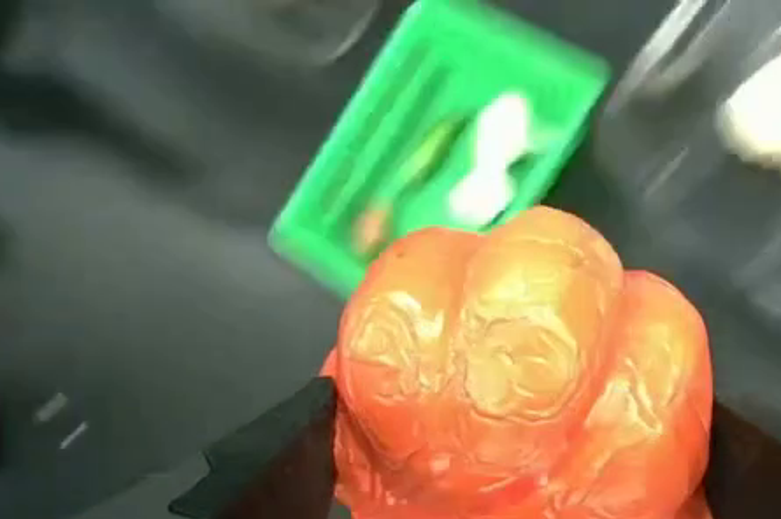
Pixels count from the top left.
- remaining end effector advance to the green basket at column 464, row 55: 10.6 in
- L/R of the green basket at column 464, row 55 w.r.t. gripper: left
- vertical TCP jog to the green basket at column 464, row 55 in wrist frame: up: 3.2 in
